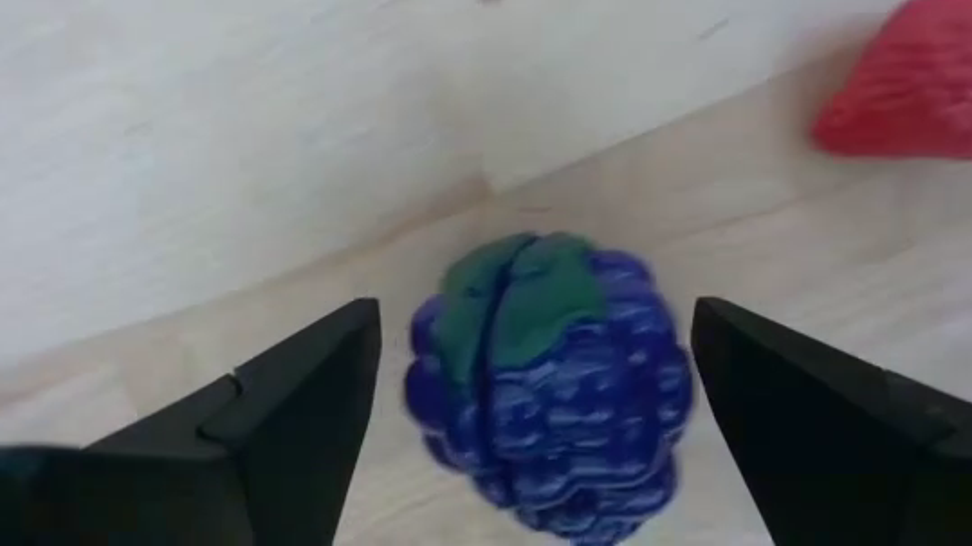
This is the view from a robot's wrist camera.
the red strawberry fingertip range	3.1 in
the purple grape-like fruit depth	3.5 in
